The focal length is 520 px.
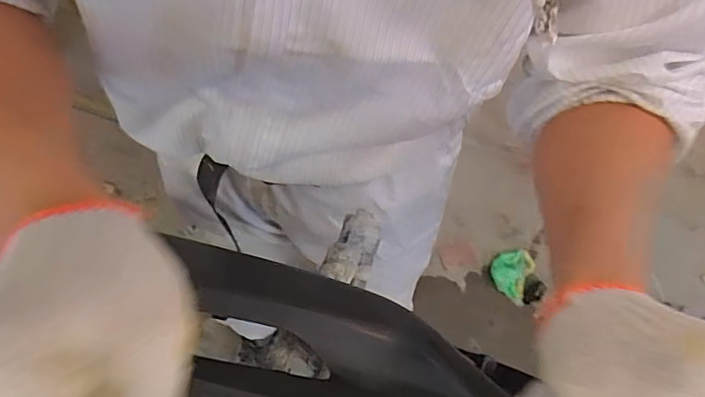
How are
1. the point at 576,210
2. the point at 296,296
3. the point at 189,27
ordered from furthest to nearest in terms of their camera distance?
1. the point at 296,296
2. the point at 189,27
3. the point at 576,210

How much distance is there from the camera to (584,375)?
0.18m

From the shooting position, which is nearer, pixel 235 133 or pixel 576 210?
pixel 576 210

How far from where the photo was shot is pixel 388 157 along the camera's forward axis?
1.573 ft

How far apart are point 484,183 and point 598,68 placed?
1304 millimetres

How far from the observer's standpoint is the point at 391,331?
310 mm

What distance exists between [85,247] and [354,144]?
25.0 cm

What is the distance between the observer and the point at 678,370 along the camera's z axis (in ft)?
0.52

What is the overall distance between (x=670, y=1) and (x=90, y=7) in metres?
0.32

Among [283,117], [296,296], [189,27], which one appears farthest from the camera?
[283,117]

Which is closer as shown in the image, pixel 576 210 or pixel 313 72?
pixel 576 210

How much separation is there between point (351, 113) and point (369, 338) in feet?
0.54

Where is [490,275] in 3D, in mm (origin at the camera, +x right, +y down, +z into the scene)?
(395, 222, 1484)

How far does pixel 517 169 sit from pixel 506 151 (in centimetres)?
6.8

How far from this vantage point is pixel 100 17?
0.30 meters

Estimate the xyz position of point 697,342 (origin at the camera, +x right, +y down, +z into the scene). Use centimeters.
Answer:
(11.1, 4.6, 16.3)

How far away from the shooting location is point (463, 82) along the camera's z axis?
1.091 ft

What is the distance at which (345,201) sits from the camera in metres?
0.56

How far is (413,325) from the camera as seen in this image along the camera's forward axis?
0.31m

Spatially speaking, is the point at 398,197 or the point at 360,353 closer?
the point at 360,353

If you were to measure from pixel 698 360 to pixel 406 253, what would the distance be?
544mm

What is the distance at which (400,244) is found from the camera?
0.67m

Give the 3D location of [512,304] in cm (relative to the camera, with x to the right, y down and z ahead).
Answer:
(44.5, 29.5, 143.8)
